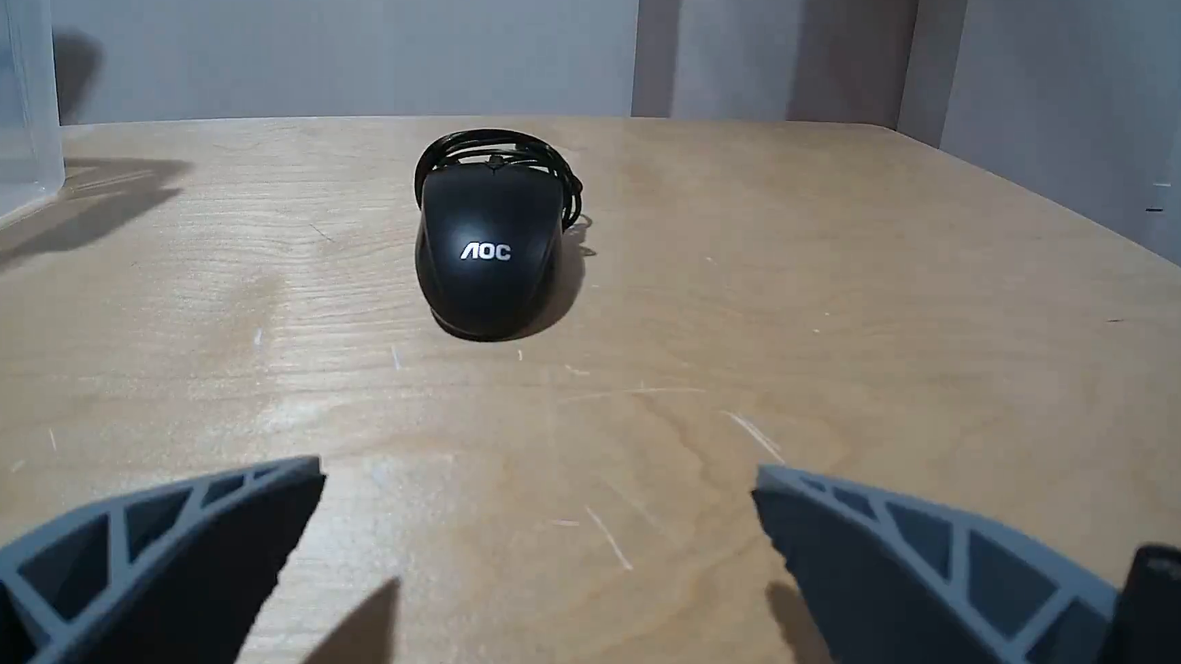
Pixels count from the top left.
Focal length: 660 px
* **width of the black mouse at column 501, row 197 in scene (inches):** 2.2
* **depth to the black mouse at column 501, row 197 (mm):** 250
